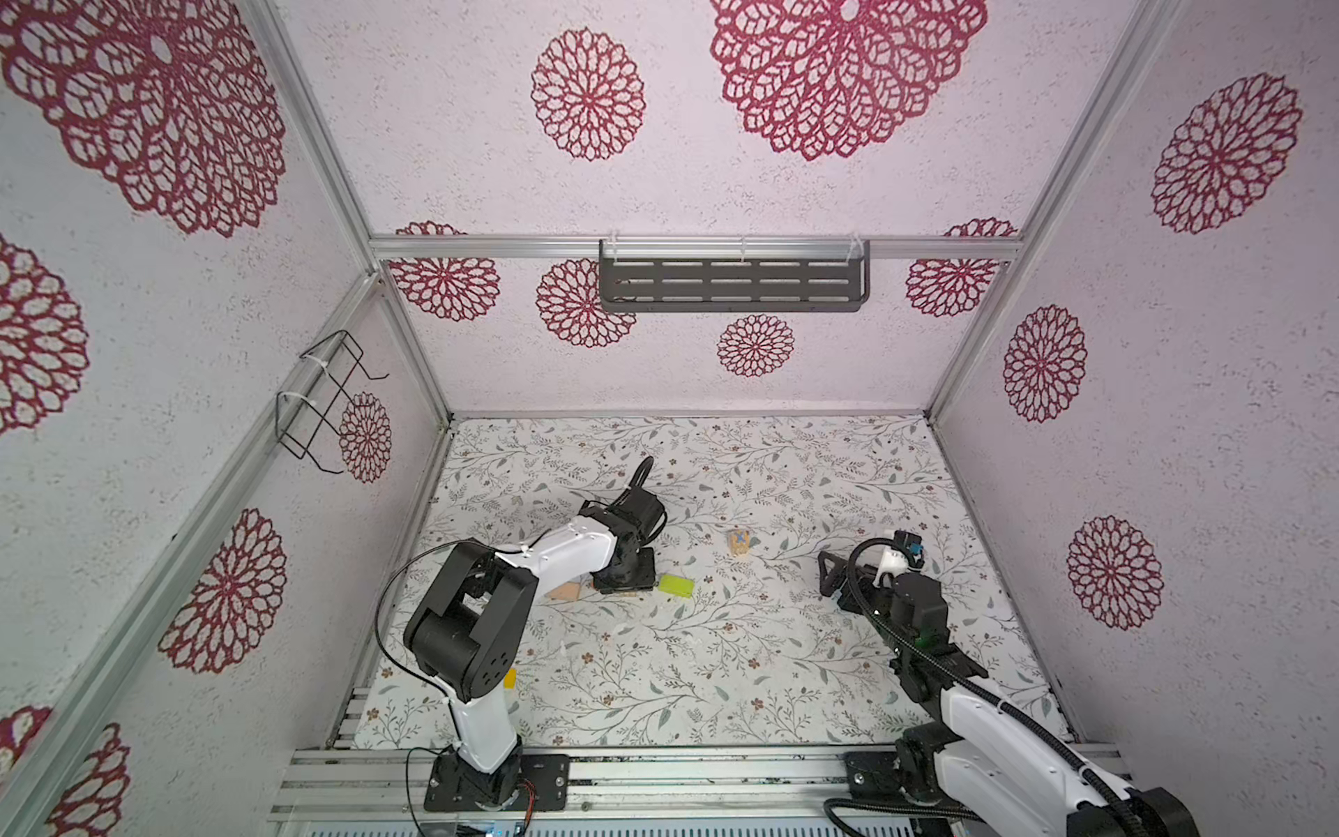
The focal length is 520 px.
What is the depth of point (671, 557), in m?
0.998
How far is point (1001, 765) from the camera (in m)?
0.536
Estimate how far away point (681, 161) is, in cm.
85.4
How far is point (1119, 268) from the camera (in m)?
0.777
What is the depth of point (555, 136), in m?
0.823
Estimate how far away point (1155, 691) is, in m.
0.726
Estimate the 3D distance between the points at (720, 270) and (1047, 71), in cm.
55.1
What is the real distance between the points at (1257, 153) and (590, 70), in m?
0.835
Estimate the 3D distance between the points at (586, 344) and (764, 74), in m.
0.583
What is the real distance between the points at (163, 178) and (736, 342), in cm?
91.0
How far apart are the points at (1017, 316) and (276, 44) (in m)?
1.287
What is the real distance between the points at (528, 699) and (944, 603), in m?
0.630
